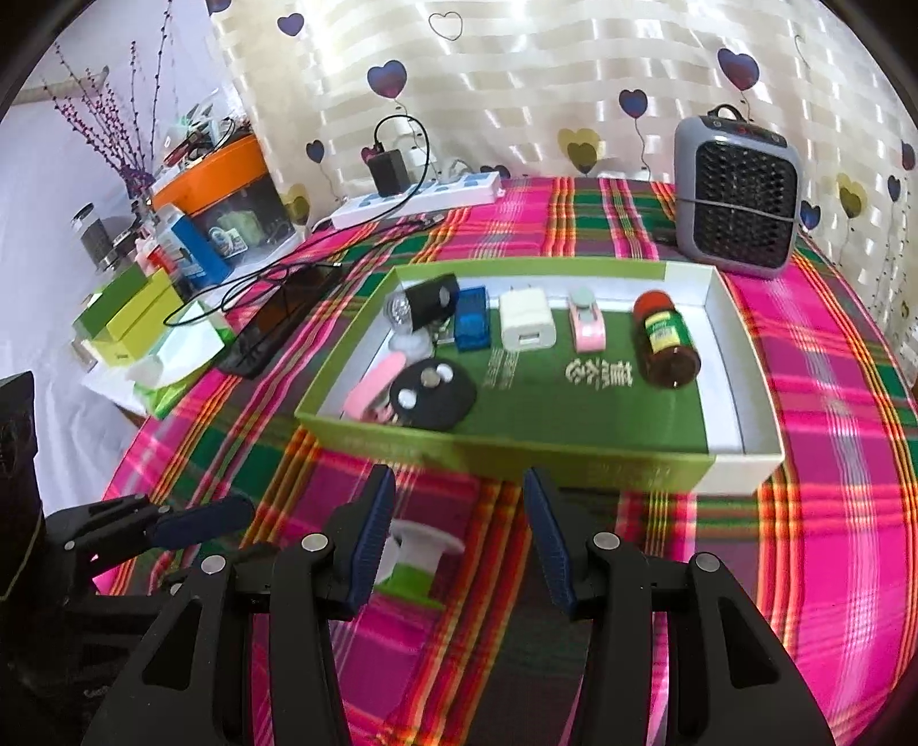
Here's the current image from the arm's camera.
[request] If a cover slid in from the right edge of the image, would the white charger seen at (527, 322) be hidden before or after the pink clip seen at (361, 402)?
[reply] before
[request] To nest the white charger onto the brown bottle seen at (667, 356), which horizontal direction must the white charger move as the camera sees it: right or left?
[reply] right
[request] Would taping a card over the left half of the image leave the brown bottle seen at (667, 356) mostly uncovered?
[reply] yes
